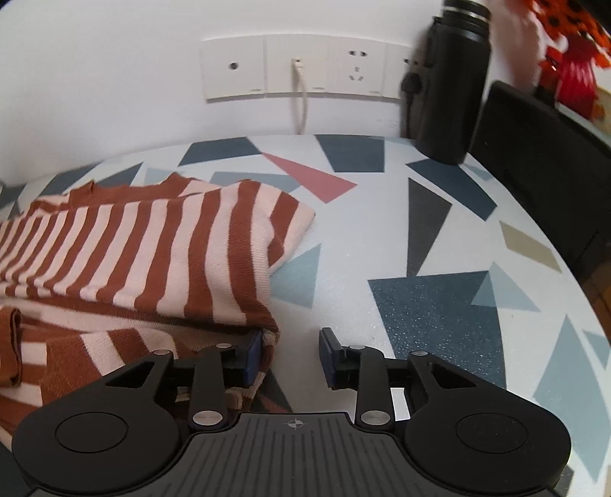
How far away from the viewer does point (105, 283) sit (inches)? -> 7.2
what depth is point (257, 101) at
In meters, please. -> 0.357
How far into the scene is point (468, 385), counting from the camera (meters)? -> 0.066
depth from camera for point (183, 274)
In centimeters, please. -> 18.5
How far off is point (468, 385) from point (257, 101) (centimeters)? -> 40.9
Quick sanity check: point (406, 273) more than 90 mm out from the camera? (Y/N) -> Y
